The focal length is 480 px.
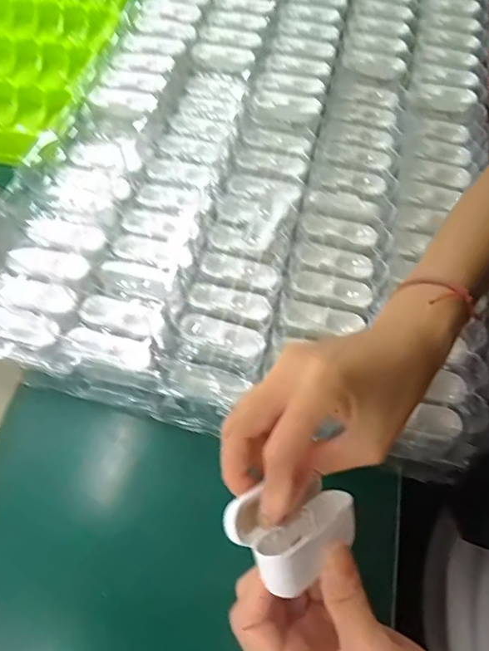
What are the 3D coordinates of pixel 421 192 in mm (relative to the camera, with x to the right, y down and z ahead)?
(162, -121, 439)

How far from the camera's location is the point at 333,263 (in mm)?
395

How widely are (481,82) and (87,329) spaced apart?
0.457 m

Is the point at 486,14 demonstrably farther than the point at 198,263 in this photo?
Yes

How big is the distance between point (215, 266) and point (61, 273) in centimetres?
12.1

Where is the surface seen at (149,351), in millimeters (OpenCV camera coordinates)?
(-68, 19, 346)

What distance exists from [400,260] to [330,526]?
9.59 inches

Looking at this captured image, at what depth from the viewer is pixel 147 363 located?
342 millimetres

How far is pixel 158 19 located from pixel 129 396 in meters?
0.427

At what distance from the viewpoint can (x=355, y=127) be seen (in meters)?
0.478

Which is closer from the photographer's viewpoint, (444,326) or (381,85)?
(444,326)

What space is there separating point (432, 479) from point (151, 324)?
234 mm

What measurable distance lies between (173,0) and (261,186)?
0.287 metres

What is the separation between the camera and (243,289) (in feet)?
1.266

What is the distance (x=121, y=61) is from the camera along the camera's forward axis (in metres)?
0.507

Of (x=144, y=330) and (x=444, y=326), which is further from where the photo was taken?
(x=144, y=330)

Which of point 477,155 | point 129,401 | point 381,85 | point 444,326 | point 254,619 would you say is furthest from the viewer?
point 381,85

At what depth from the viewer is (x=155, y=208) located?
16.65 inches

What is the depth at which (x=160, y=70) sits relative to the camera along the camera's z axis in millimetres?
492

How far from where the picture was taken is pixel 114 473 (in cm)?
54.5

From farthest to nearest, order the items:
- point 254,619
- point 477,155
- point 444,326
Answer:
point 477,155 → point 444,326 → point 254,619

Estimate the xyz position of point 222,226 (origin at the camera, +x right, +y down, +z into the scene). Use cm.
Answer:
(-1.9, -8.4, 41.3)

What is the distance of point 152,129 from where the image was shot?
460 millimetres
